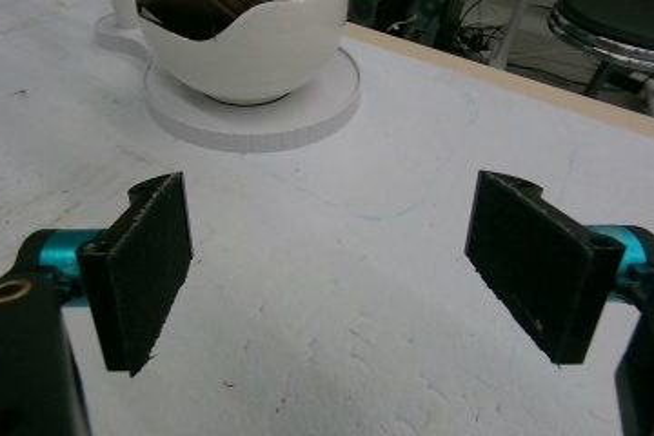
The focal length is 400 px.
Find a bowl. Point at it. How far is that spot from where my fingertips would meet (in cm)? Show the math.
Where the fingertips would meet: pixel (328, 240), depth ≈ 11.2 cm
Bowl: pixel (262, 51), depth ≈ 22.3 cm
Ahead = object depth - fingertip depth = 22.3 - 11.2 = 11.1 cm
Right of the fingertips ≈ -2.8 cm
Down from the fingertips ≈ -10.0 cm
Distance = sqrt(ahead^2 + right^2 + down^2) = sqrt(11.1^2 + (-2.8)^2 + (-10.0)^2) = 15.2 cm
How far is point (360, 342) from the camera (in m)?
0.173
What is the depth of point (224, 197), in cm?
23.1
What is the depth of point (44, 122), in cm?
27.5
